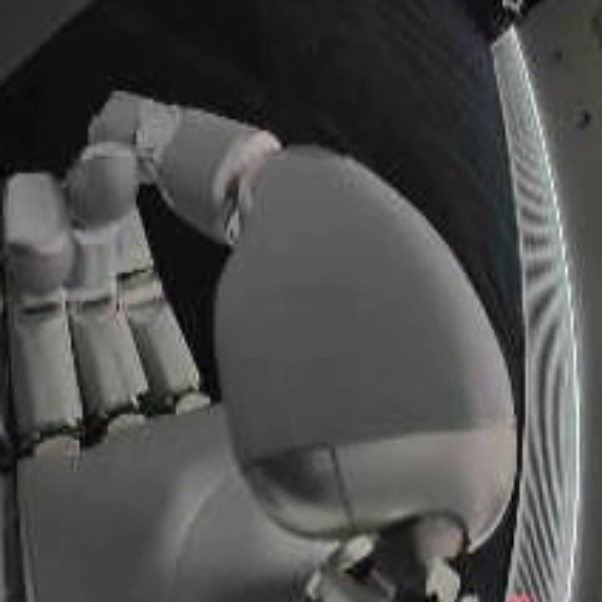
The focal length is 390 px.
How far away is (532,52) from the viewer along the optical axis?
2.207m

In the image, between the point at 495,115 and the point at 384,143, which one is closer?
the point at 384,143

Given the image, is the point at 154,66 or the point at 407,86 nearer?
the point at 154,66

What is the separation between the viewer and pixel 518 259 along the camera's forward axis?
173.7 cm

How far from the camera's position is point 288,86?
0.977 m

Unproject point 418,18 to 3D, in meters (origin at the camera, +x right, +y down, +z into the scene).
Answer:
(0.667, -1.115, 1.716)

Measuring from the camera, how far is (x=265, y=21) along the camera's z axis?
978mm

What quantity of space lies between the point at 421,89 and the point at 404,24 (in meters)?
0.325

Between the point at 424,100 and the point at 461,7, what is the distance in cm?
149.6

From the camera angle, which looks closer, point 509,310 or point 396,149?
point 396,149

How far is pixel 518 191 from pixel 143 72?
194.6cm

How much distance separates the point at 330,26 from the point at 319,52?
16.0 cm

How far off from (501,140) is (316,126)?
1.547 meters

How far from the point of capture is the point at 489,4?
7.927 feet

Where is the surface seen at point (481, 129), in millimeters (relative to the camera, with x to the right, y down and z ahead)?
(979, -662, 1840)

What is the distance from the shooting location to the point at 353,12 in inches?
51.41

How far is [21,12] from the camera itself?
22.8cm

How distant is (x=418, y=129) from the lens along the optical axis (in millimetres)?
1381

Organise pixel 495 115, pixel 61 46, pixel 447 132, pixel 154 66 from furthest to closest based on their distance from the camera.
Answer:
pixel 495 115 → pixel 447 132 → pixel 154 66 → pixel 61 46

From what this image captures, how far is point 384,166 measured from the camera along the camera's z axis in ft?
3.805

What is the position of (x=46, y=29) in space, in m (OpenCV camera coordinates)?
(-0.264, -0.223, 0.292)

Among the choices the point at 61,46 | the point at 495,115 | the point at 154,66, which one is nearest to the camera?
the point at 61,46

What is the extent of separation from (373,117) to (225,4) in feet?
1.861
